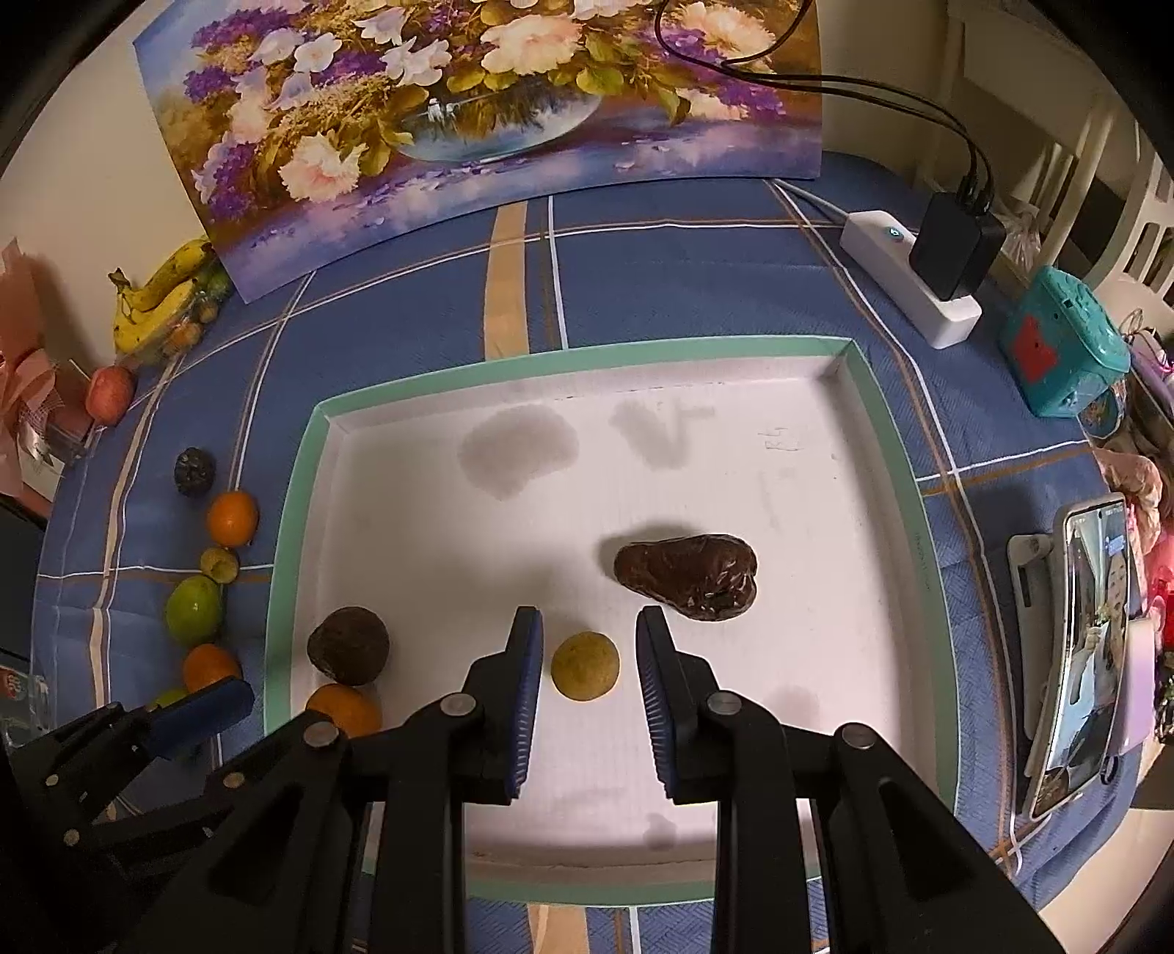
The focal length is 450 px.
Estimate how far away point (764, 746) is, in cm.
6.0
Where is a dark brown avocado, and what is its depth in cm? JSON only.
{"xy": [348, 644], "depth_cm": 16.1}
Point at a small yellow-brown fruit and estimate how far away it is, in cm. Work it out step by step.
Position in the image: (584, 665)
Edge pixels: (554, 682), (618, 650)
Span in the image = √((618 - 554)² + (682 - 650)²) = 72 px
Actual span ≈ 2.6 cm
Distance = focal length · actual span / span in the image = 450 · 2.6 / 72 = 16.2 cm
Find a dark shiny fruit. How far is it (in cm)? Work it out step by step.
Position in the image: (689, 574)
Edge pixels: (685, 536), (685, 616)
Span in the image = 616 - 536 = 80 px
Actual span ≈ 3.0 cm
Distance = focal length · actual span / span in the image = 450 · 3.0 / 80 = 16.9 cm
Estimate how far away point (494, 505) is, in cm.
20.6
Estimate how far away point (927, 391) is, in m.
0.194
